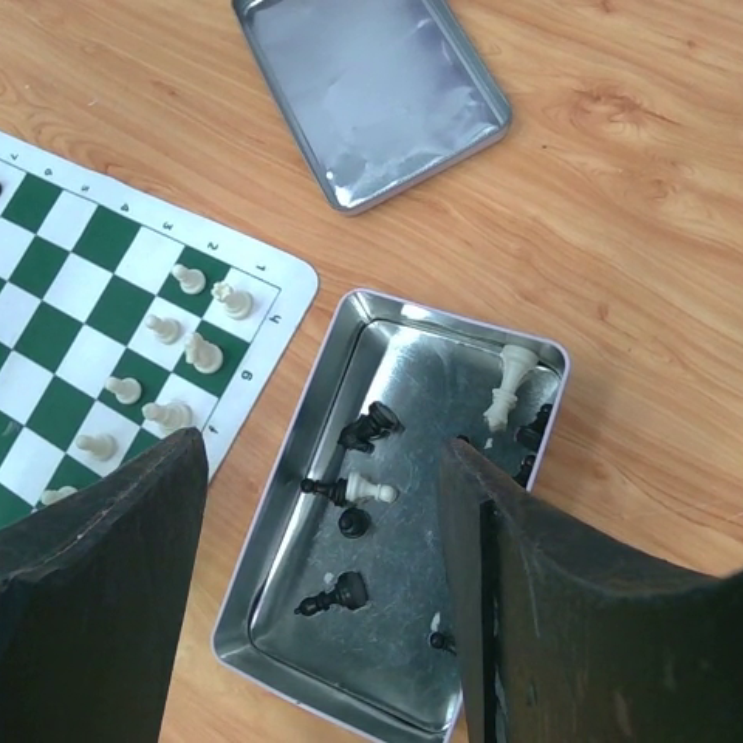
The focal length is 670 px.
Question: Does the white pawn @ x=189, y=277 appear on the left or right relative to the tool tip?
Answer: Looks like left.

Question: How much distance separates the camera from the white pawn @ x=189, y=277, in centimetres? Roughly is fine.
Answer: About 40 centimeters from the camera.

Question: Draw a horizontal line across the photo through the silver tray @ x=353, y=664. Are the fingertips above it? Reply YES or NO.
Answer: YES.

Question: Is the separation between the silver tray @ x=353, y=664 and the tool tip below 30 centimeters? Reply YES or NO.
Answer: YES

